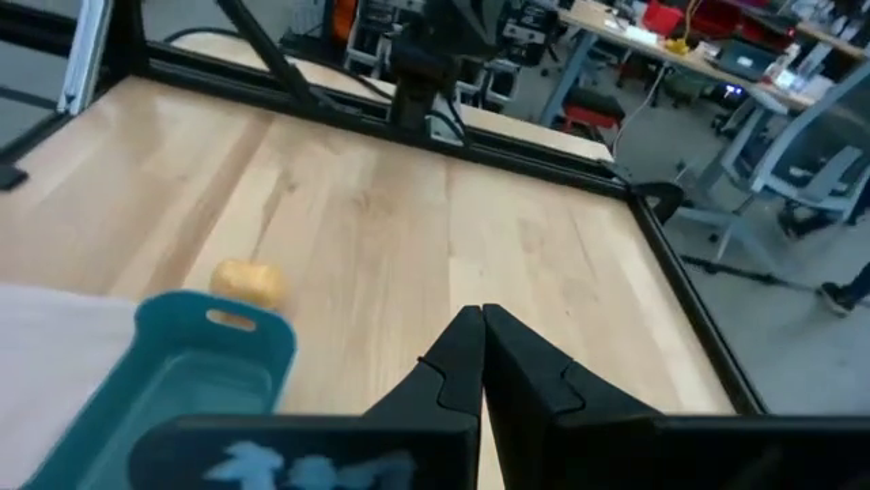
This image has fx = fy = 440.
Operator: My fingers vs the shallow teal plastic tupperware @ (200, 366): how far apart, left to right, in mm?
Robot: left by 175 mm
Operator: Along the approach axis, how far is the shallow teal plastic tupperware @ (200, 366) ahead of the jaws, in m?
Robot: 0.159 m
